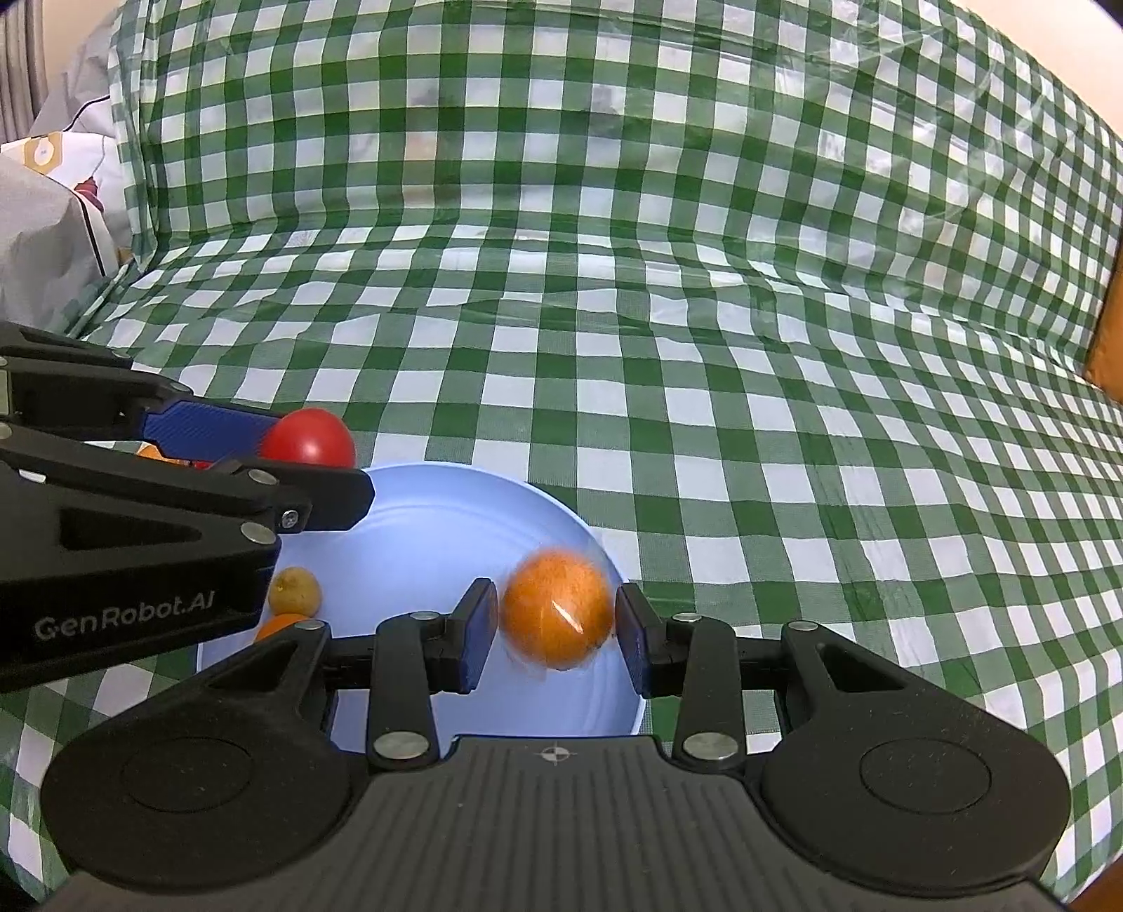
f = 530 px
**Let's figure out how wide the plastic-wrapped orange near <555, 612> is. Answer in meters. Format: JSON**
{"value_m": 0.029}

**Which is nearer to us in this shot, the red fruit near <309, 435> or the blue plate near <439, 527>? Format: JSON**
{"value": "red fruit"}

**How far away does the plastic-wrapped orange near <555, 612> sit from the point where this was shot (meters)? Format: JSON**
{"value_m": 0.127}

